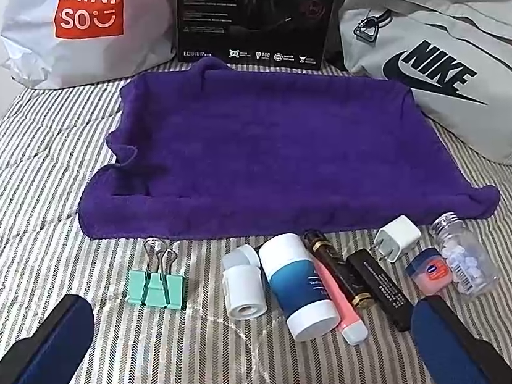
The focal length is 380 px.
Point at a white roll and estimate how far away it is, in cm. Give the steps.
Pixel: (244, 286)
Endpoints: (239, 246), (248, 320)
Size in the image = √((248 − 239)² + (320 − 246)²) = 75 px
Actual size ≈ 5.6 cm
Depth = focal length × actual size ÷ size in the image = 380 × 5.6 ÷ 75 = 28.4 cm
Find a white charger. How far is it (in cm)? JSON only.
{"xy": [396, 239], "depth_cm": 30.0}
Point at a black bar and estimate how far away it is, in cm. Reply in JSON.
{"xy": [383, 286], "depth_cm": 28.2}
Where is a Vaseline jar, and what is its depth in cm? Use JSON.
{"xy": [428, 271], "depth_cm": 28.5}
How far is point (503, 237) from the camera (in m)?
0.338
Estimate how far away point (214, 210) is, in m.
0.296
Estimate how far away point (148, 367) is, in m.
0.233
